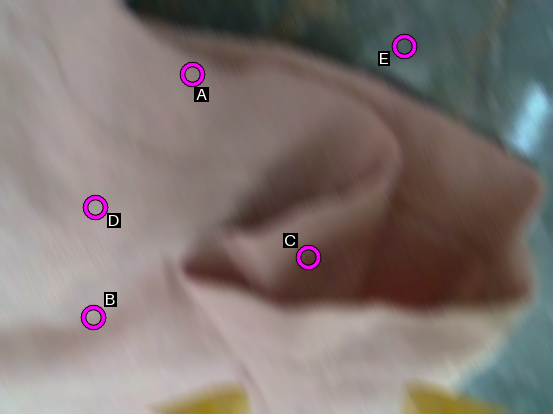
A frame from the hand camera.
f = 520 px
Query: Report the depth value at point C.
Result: 10.0 cm
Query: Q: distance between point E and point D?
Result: 7.1 cm
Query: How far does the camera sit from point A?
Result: 9.0 cm
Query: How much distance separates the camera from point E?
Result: 8.5 cm
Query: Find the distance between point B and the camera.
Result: 14.1 cm
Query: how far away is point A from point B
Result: 8.1 cm
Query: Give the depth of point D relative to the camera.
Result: 11.2 cm
